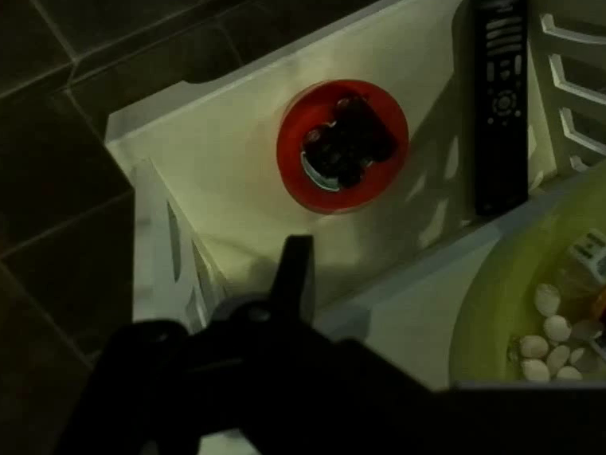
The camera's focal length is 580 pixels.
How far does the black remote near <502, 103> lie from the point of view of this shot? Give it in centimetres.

The depth is 55.1 cm.

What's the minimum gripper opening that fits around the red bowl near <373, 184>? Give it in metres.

Around 0.116 m across.

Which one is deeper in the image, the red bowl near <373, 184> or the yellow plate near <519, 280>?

That would be the red bowl.

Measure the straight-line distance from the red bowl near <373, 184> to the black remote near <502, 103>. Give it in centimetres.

About 14.8 cm.

